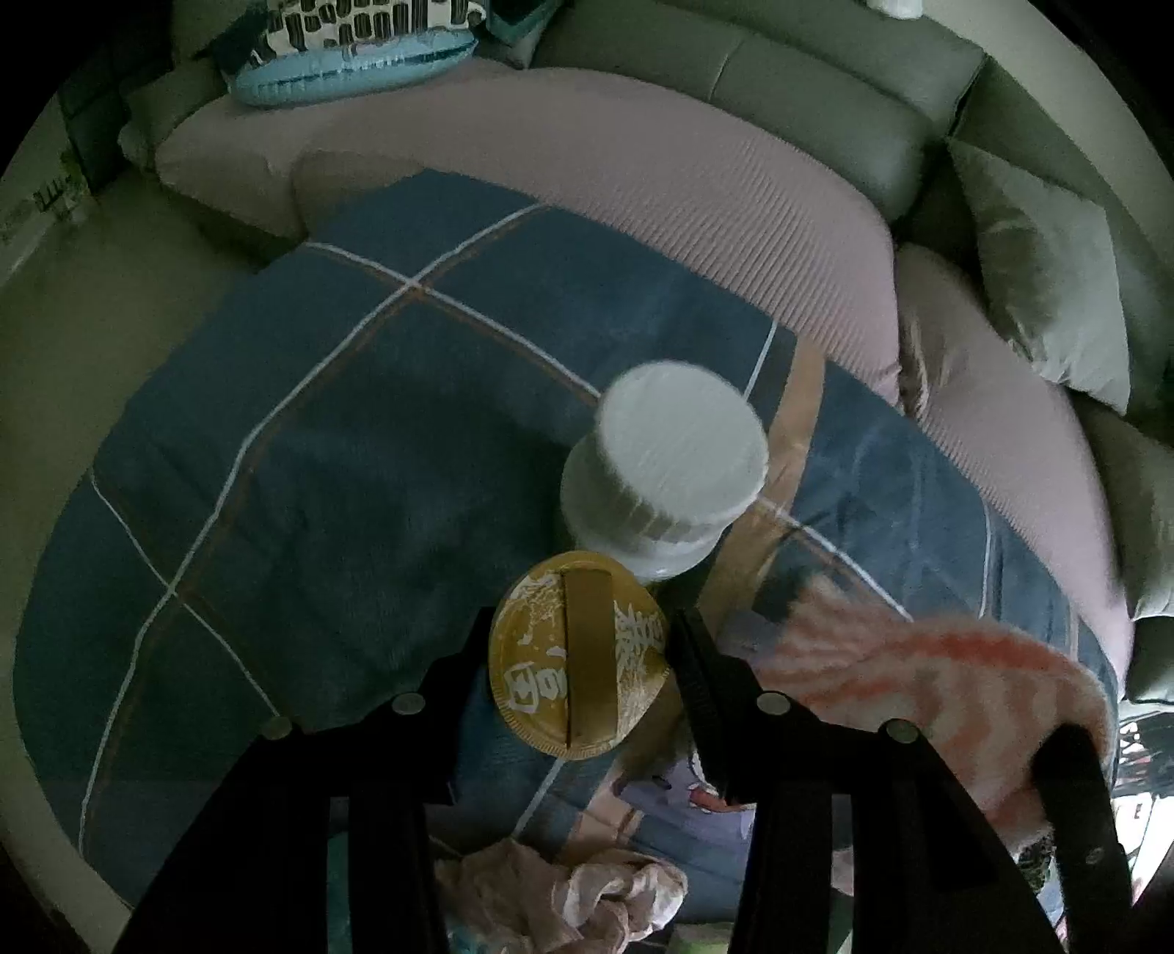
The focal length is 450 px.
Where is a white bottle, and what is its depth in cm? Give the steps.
Position in the image: (670, 465)
Opposite edges: (592, 430), (741, 514)
Size in the image = sqrt((741 - 592)**2 + (514 - 430)**2) = 171 px
Actual size ~ 4.3 cm
Depth = focal length * actual size / size in the image = 450 * 4.3 / 171 = 11.3 cm
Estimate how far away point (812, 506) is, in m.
0.216
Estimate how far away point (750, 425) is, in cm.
11.8
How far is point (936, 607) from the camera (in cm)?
21.0
